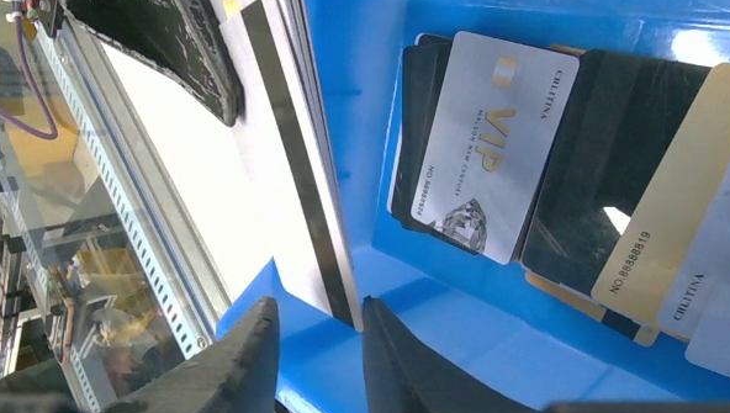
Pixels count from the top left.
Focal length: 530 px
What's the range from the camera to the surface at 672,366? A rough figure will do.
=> 203 millimetres
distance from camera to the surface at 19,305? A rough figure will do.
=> 949 millimetres
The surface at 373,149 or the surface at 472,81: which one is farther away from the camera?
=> the surface at 373,149
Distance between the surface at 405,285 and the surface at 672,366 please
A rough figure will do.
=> 112 millimetres
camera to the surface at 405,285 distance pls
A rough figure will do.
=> 258 millimetres
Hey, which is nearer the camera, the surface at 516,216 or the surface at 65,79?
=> the surface at 516,216
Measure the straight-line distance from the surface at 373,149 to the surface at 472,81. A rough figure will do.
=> 62 millimetres
